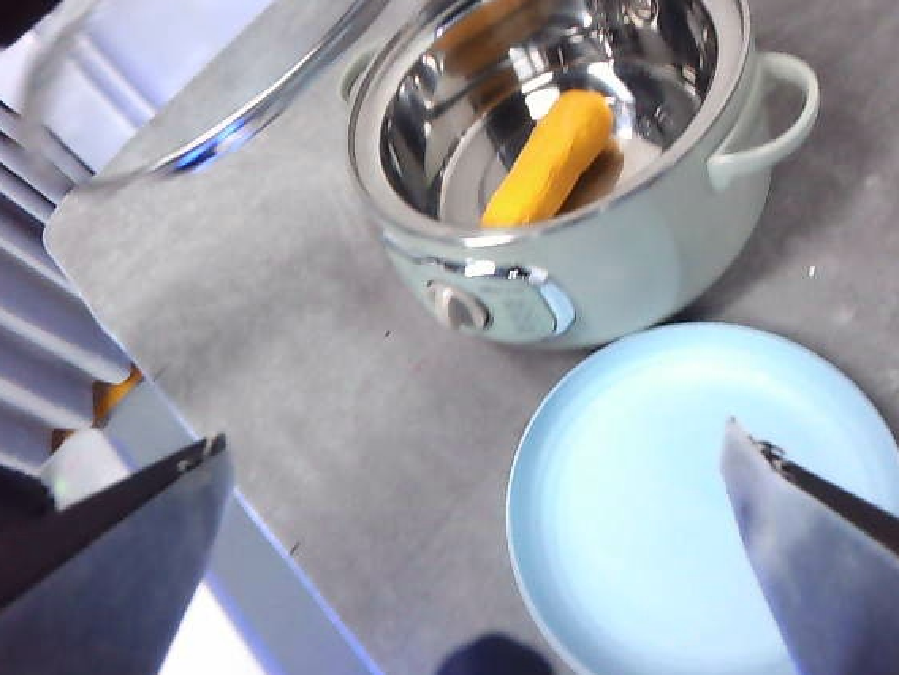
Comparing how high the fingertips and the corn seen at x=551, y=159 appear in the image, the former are lower.
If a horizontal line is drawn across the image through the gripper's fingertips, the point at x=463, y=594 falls below it.
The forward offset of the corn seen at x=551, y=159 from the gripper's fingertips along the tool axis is 32.4 cm.
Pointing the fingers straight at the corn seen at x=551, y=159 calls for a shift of 4.2 cm right and 0.3 cm up.
